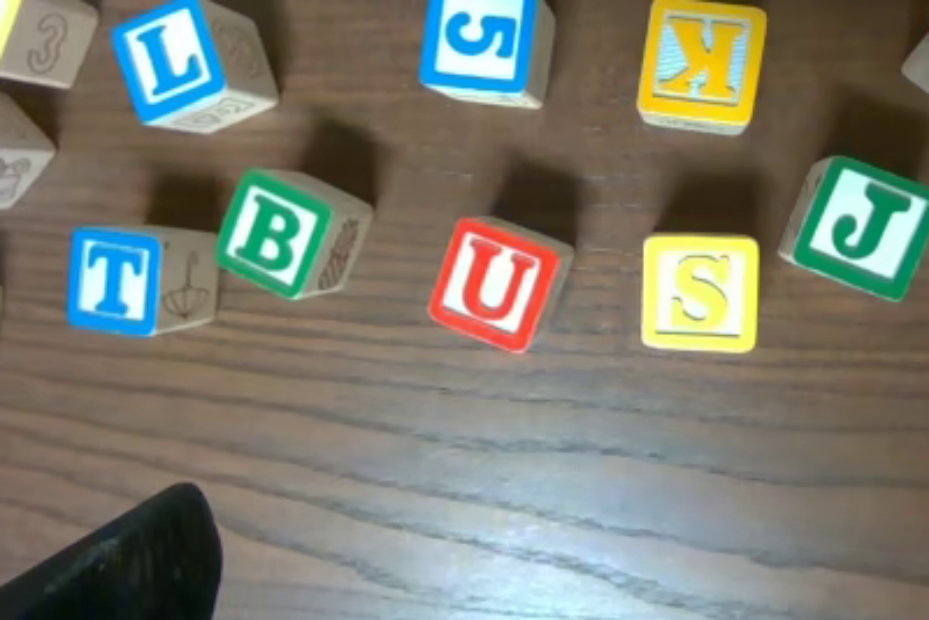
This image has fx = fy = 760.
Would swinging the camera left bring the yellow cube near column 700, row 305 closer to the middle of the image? No.
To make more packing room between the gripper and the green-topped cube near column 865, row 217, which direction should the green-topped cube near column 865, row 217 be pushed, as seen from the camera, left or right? Right.
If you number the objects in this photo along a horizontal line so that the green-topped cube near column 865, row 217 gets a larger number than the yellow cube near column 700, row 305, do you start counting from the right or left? Left.
